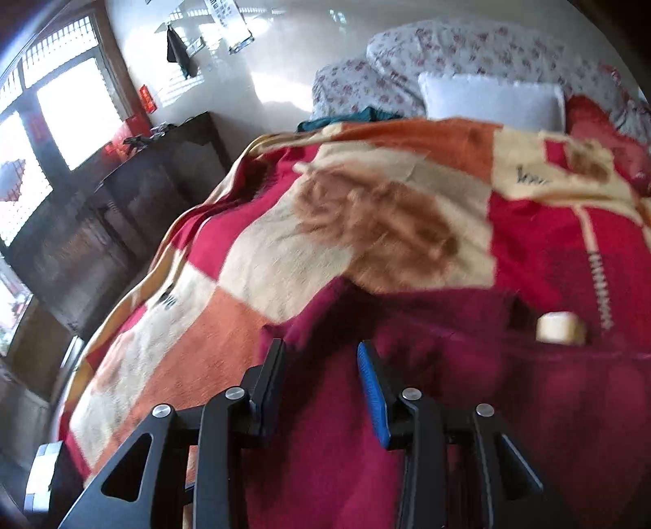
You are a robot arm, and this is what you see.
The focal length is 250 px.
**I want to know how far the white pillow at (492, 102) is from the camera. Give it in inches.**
14.2

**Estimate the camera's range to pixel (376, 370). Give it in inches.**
3.6

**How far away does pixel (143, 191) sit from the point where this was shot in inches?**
43.2

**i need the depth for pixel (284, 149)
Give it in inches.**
14.9

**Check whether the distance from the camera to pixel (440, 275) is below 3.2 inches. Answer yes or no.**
No.

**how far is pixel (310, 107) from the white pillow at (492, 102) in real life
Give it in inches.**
35.2

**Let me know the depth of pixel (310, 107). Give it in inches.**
39.6

